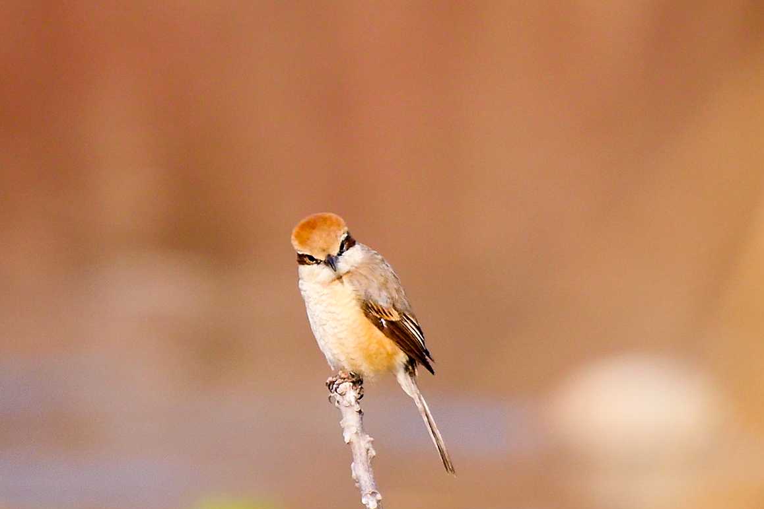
<question>If you measured straight from the bird at x=360, y=311 to the point at x=390, y=296 with a ruler, what would you get? Give it in inches. Leave out the unit.</question>
<answer>0.8</answer>
<question>Quick check: how far is the point at x=307, y=233 from the point at x=343, y=354? Give it in inches. Leave out the unit.</question>
<answer>3.9</answer>
<question>Less than 21 inches between the lens and the bird at x=360, y=311?</question>
<answer>No.</answer>
<question>What depth does the camera see the point at x=362, y=300 at? Give it in inches. Leave out the unit.</question>
<answer>34.4</answer>
<question>Work out how far the point at x=307, y=233 is from the camera's viewpoint. Give it in inches. Leave out the unit.</question>
<answer>32.4</answer>
<question>Does the point at x=390, y=296 fall at a range of less than 20 inches from the camera?</question>
<answer>No.</answer>
<question>What is the distance between the camera and the point at x=343, y=354? Give it in inches. Leave out the unit.</question>
<answer>35.2</answer>
